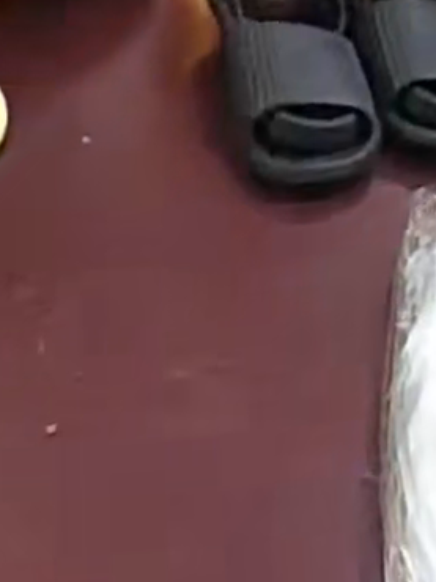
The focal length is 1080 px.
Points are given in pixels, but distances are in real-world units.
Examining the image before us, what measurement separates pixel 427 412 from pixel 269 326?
11.8cm

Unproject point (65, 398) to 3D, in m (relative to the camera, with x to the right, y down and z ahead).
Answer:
(-0.091, 0.065, 0.646)

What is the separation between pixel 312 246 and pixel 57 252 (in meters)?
0.172

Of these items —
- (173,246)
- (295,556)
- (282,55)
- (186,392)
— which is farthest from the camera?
(282,55)

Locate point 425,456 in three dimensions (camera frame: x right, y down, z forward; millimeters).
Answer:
(114, 91, 588)

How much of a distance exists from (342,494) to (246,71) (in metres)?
0.398

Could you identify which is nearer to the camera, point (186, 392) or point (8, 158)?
point (186, 392)

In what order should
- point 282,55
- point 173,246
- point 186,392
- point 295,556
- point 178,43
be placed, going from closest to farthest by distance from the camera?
point 295,556
point 186,392
point 173,246
point 282,55
point 178,43

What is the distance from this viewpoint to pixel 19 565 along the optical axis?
58.5cm

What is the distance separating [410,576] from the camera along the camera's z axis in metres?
0.533

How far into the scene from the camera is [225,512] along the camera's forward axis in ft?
1.936

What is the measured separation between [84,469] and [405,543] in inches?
7.42

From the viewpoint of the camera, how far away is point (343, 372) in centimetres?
64.7

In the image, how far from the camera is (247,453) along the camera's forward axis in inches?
23.95

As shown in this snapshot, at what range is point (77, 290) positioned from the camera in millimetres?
709

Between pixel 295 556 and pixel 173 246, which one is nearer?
pixel 295 556

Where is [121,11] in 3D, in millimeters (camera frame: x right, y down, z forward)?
(-90, -262, 1058)

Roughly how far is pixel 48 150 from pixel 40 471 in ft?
0.981

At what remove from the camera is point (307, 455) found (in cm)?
60.1

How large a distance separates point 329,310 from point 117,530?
199 millimetres

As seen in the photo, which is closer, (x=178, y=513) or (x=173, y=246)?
(x=178, y=513)

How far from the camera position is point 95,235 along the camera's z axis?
754mm

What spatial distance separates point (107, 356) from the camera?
26.22 inches
